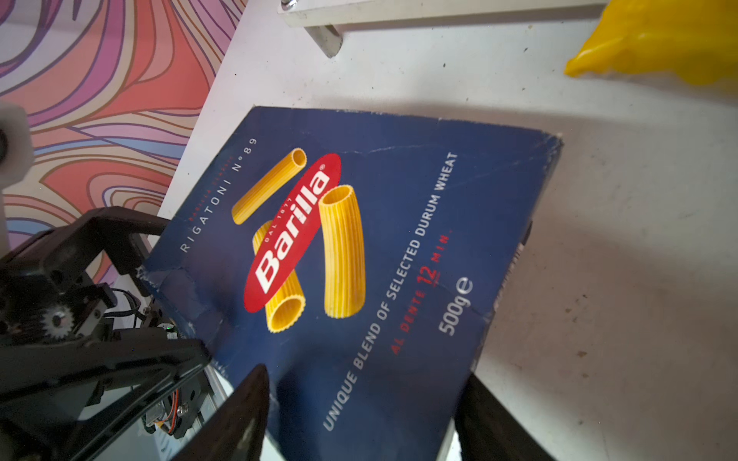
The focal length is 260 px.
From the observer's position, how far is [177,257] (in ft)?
0.526

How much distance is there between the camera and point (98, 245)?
0.174 meters

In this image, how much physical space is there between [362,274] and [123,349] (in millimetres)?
100

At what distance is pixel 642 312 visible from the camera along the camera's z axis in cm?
12.5

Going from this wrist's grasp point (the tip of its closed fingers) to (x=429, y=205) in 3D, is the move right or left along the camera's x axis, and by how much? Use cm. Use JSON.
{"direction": "right", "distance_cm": 3.0}

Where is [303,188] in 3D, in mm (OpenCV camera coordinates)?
(-27, -21, 138)

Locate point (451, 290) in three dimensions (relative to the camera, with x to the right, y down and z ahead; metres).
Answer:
(0.032, 0.019, 0.084)

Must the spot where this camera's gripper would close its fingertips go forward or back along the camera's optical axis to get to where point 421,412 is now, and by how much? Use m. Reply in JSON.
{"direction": "back", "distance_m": 0.020}

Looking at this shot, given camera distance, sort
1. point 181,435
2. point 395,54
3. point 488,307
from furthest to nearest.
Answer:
point 181,435 → point 395,54 → point 488,307

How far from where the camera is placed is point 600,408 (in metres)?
0.126

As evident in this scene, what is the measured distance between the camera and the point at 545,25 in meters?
0.176

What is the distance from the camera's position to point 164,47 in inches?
18.28

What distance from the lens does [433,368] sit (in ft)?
0.256

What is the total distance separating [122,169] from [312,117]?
53.0cm

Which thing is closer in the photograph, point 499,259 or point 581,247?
point 499,259

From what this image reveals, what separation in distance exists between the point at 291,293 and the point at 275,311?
1.0 centimetres

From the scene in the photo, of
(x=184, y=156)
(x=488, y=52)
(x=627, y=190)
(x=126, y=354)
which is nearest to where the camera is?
(x=126, y=354)

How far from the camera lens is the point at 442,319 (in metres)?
0.082

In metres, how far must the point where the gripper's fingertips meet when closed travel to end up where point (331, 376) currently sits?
0.009

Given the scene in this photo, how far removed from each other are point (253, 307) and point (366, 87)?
22.4 cm

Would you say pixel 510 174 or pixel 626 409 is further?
pixel 626 409

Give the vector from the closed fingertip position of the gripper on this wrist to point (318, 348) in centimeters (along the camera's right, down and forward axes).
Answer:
(-1.2, -0.9, 0.2)

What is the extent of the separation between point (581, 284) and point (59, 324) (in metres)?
0.286

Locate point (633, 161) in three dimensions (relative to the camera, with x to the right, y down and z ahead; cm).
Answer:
(14.9, -3.4, 13.8)

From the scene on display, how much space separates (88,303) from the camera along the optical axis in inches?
6.87

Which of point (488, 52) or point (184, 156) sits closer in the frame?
point (488, 52)

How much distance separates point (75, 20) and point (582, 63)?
62.8 centimetres
